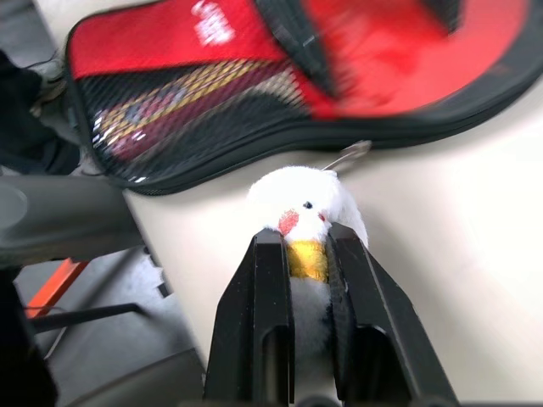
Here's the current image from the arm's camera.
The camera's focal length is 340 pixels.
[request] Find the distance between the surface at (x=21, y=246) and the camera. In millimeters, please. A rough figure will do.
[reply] 326
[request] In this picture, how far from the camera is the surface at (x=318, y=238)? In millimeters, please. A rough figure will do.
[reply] 85
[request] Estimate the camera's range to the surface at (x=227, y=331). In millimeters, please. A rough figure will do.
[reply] 62
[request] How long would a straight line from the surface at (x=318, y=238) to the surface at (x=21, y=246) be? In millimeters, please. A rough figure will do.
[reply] 349
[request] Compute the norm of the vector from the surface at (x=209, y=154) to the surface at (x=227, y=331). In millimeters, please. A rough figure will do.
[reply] 102
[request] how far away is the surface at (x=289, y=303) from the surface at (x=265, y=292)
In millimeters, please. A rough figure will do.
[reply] 5
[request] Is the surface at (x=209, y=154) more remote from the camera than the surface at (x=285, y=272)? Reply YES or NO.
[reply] YES.
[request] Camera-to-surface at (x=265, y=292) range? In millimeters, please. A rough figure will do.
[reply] 66
